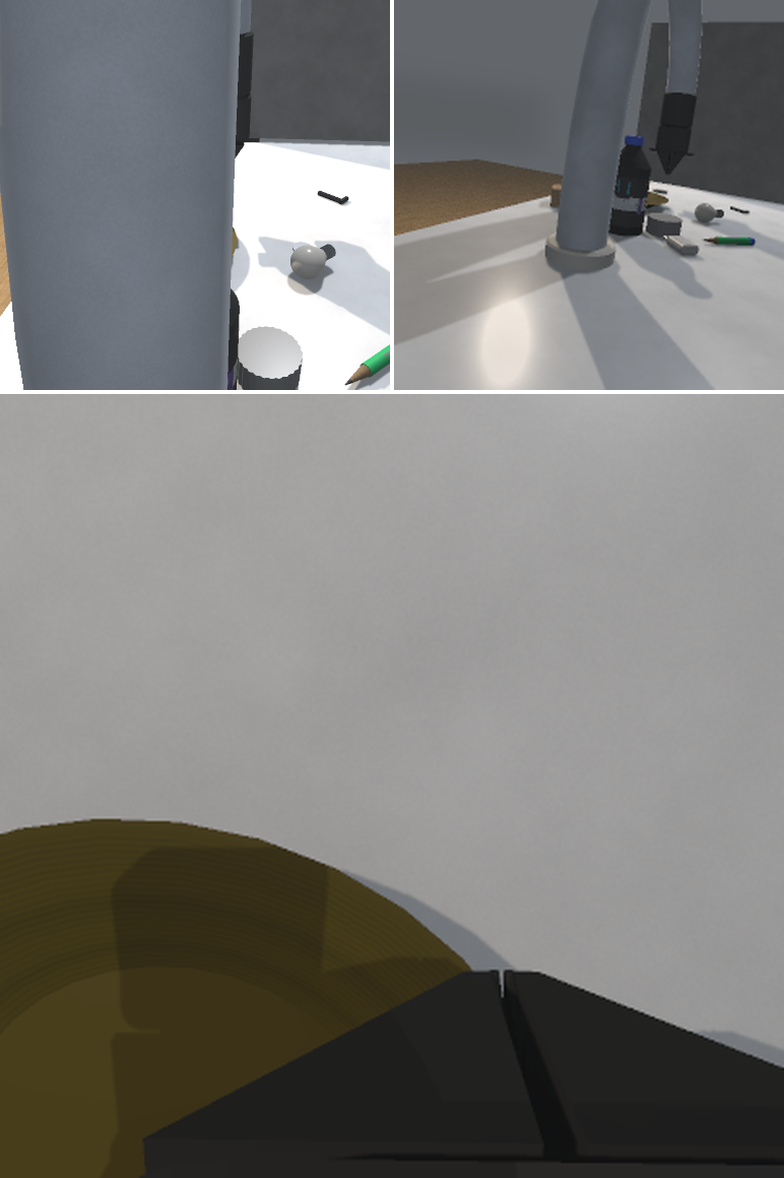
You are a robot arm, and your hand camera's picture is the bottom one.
Let me know the depth of the plate at pixel 48,1023. Reply in plain English. Around 192 mm.
I want to know how far the point at 41,774 is from the camera. Reply in plain English. Somewhere near 180 mm.
Estimate how far from the lens the point at 390,522 is. Reply in plain English. Its depth is about 162 mm.
What is the depth value of the point at 678,416? Reply in plain English. Maybe 153 mm.
Which sits further from the lens, the point at 194,992 or the point at 735,488? Reply in plain English. The point at 194,992, it's more distant.
Distance of the point at 38,733 from the lens? Reply in plain English. It's roughly 178 mm from the lens.
Estimate the camera's range to the point at 82,874. Reply in plain English. Estimated at 169 mm.
Distance of the plate at pixel 48,1023 relative to the point at 678,416? Reply in plain English. That's roughly 194 mm.
